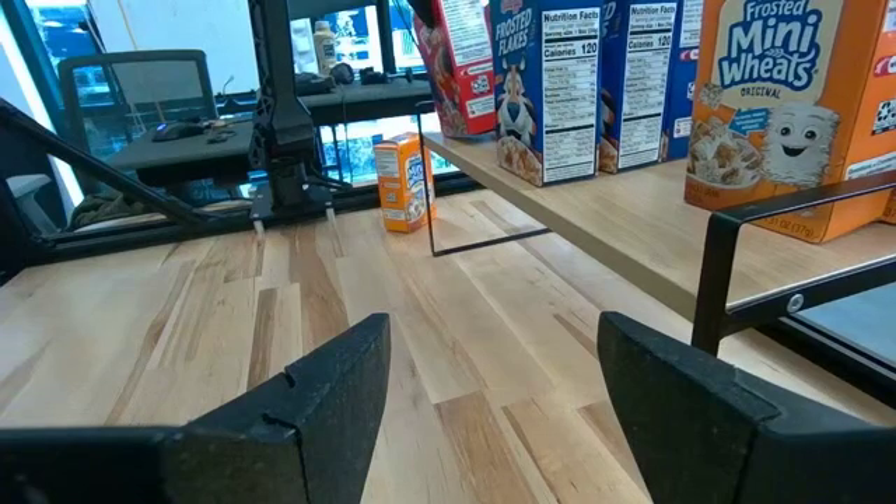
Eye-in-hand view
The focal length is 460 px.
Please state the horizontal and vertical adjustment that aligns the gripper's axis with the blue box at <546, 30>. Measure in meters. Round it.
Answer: Right: 0.04 m, then up: 0.08 m.
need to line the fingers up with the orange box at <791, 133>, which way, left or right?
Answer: Right.
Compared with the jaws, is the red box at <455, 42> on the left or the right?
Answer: Left.
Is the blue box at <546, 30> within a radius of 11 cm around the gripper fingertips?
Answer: No.
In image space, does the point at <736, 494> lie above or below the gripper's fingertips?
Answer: Below.
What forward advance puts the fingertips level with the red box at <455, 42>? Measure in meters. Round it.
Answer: 0.34 m.
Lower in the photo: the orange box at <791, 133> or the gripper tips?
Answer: The gripper tips.
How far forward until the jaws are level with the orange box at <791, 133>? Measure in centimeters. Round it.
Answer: 10 cm.
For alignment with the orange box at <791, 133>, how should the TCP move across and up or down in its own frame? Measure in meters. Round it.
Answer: Right: 0.13 m, then up: 0.04 m.
